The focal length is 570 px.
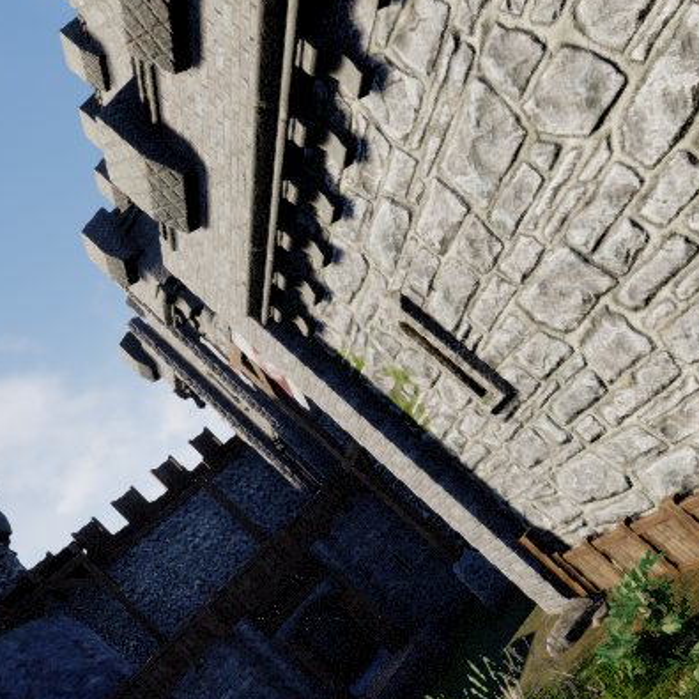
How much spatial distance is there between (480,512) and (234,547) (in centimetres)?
1592

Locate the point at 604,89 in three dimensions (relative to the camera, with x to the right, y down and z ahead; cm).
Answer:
(228, -230, 515)

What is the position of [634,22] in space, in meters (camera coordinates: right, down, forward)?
(2.33, -2.64, 4.73)

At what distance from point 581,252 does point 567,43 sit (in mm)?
2009

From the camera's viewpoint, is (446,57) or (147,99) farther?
(147,99)

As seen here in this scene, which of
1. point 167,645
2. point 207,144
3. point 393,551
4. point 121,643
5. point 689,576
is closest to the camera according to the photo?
point 689,576

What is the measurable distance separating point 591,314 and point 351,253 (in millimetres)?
3874

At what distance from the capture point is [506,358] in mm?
7878

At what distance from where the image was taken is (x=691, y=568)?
7.35 m

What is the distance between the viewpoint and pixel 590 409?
24.0 ft

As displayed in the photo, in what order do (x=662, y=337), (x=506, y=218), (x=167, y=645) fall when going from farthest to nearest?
(x=167, y=645) > (x=506, y=218) > (x=662, y=337)

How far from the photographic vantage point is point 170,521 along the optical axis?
23431 mm

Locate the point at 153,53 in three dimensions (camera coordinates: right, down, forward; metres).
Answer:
(-2.54, -3.83, 8.03)

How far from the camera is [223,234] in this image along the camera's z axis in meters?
10.3

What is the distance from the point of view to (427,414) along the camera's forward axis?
10.1m

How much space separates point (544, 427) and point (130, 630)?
19453mm

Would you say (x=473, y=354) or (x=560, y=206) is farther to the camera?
(x=473, y=354)

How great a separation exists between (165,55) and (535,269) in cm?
555

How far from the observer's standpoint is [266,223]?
9390 millimetres

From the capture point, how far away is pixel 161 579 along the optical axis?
22.2m

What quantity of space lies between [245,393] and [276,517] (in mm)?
6931

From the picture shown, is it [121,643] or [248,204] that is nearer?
[248,204]

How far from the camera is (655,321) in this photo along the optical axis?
598 centimetres
